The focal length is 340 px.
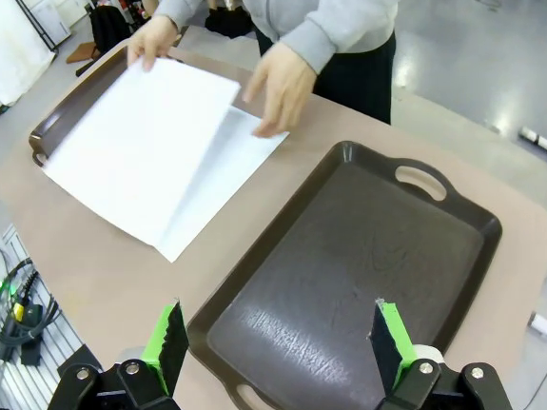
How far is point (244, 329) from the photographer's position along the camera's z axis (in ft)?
1.42

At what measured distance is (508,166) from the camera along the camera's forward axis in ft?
4.67

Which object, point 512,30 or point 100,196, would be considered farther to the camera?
point 512,30

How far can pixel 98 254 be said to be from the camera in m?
0.54

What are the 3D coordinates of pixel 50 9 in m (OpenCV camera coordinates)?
(-2.476, -2.184, 2.783)

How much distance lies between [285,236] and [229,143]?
8.51 inches

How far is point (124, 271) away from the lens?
51.4 cm

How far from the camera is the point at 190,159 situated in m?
0.53

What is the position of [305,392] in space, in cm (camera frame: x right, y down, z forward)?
(3.9, 22.9, 37.5)

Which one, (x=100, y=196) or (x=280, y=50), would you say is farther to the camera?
(x=100, y=196)

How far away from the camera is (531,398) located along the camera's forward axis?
982 mm

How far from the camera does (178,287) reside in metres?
0.48

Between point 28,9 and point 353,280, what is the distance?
4.09 m

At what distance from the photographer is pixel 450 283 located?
0.41m

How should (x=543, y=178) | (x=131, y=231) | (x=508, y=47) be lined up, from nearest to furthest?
(x=131, y=231)
(x=543, y=178)
(x=508, y=47)

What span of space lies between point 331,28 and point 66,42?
403.0 cm

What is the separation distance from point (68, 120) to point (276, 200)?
61.7 centimetres

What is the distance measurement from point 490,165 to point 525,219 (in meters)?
1.24

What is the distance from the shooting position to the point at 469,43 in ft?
6.31

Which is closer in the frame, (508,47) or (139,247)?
(139,247)

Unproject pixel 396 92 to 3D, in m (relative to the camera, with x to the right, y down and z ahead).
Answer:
(0.694, -0.639, 1.794)

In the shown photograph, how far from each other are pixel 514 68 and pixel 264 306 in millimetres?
2316

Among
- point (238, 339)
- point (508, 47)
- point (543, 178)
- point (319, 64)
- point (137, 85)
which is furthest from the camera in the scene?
point (508, 47)
